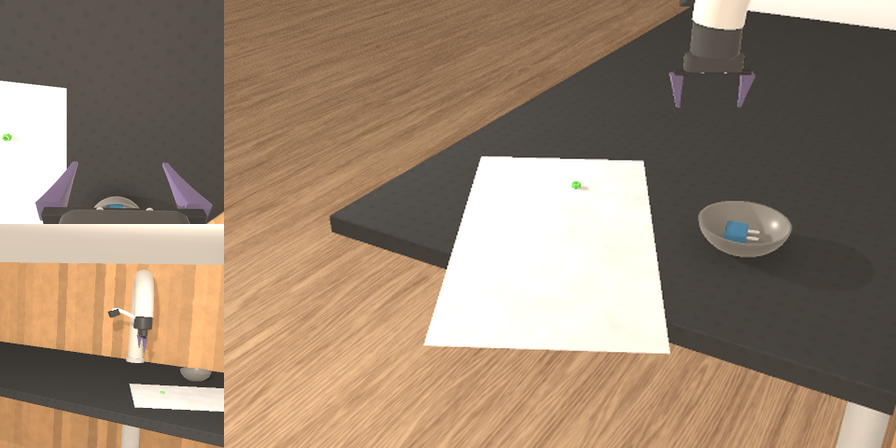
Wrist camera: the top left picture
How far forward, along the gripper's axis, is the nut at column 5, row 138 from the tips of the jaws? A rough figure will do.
0.11 meters.

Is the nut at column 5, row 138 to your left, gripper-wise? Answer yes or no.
Yes.

